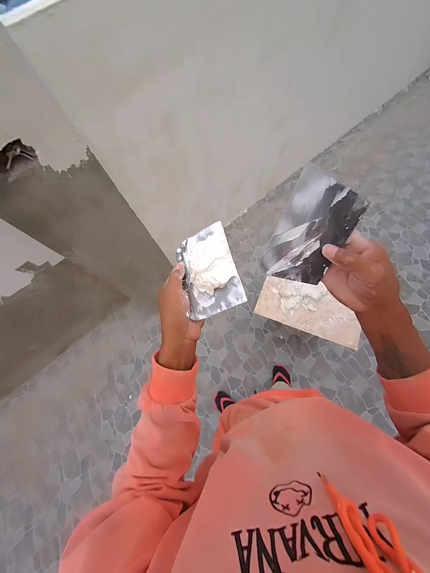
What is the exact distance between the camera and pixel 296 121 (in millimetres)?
1561

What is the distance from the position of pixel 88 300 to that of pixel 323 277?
4.542 feet

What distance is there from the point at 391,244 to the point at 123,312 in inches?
79.80

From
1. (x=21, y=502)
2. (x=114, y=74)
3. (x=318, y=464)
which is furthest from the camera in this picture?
(x=21, y=502)

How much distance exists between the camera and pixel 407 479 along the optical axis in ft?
0.668

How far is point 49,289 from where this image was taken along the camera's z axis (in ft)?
3.450

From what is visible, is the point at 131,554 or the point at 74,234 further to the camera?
the point at 74,234

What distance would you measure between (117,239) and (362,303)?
0.857 m

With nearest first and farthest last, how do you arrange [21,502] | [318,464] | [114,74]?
1. [318,464]
2. [114,74]
3. [21,502]

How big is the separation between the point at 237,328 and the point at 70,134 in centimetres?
122.1

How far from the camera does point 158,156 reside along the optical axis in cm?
98.7

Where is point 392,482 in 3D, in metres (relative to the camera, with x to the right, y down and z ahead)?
(0.179, 0.198, 0.207)

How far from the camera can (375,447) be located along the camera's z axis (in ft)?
0.828

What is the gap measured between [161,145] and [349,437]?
1196 mm

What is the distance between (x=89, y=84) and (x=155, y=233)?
614 mm

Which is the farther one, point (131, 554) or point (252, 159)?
point (252, 159)

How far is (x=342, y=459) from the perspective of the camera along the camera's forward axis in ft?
0.857

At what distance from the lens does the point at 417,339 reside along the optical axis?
0.921ft

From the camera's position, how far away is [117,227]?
0.803 meters

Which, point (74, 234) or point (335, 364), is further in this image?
point (335, 364)

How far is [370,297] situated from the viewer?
0.256m

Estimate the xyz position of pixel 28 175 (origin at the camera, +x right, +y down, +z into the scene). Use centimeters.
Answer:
(-50.8, -30.2, 55.5)

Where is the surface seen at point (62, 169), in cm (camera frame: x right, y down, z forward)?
(-43.7, -33.5, 58.4)
